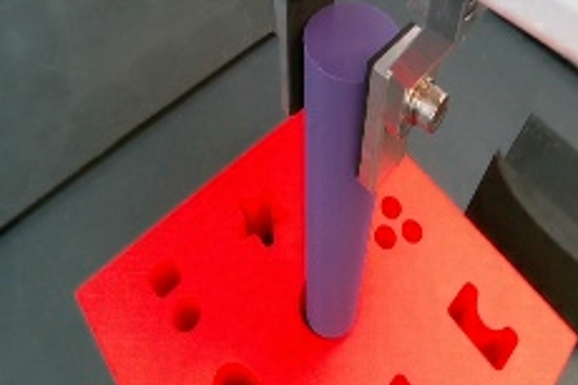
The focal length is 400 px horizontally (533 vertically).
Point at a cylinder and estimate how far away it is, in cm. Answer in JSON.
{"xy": [340, 41], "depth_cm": 13.1}
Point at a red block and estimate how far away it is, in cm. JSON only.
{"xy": [448, 366], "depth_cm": 24.2}
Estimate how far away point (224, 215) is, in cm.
27.9
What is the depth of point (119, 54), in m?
0.35
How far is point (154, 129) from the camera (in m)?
0.37
